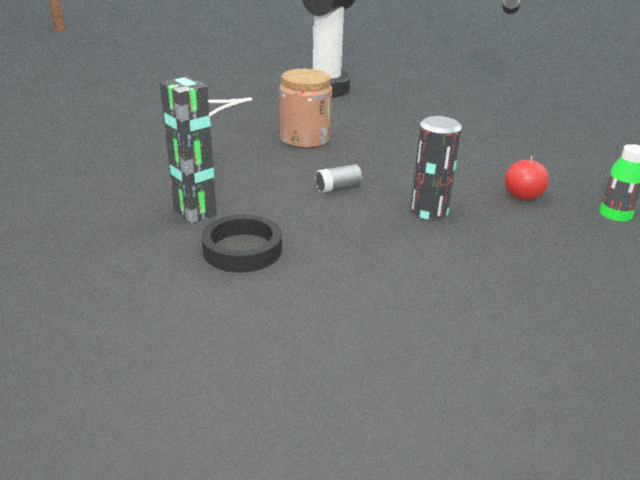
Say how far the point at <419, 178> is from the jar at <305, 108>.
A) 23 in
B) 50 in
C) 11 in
C)
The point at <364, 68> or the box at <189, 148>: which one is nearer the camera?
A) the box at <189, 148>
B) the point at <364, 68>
A)
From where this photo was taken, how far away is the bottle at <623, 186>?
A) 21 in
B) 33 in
B)
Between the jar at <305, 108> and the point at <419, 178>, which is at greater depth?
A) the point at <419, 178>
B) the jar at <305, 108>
B)
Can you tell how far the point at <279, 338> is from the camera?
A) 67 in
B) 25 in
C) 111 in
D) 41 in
B)
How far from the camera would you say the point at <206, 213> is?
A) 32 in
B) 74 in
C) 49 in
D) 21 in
A)
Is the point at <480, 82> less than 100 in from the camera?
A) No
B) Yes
B)
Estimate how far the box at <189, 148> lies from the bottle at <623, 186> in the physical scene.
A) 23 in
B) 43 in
A)
